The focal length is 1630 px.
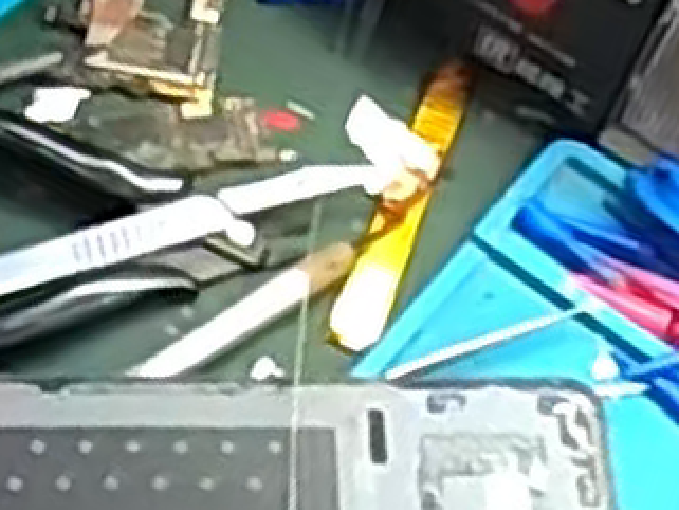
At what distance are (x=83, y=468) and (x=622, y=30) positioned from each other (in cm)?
15.9

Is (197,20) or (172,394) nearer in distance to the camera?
(172,394)

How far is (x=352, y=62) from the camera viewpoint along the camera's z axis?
1.362 feet

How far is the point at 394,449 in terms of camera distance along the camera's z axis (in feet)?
1.148

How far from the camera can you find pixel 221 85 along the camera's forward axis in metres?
0.403

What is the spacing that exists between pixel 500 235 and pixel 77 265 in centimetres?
9.9

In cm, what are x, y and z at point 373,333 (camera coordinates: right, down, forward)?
(0.8, 1.8, 37.5)

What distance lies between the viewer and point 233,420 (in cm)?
34.8

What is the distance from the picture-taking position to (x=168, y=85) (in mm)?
400

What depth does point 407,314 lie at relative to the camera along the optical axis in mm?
379

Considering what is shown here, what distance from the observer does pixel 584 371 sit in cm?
37.2

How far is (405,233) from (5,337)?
0.323 feet

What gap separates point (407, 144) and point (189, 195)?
0.191 feet

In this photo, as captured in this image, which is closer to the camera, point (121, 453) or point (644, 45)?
point (121, 453)

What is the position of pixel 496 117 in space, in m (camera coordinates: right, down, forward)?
(0.039, -0.035, 0.413)

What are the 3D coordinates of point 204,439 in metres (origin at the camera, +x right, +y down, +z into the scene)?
(-0.029, 0.039, 0.346)

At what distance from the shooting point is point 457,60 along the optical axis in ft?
1.365

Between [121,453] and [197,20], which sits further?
[197,20]

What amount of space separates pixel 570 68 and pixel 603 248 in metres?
0.044

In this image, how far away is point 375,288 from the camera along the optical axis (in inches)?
15.00

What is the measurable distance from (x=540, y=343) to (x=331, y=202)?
0.059 m
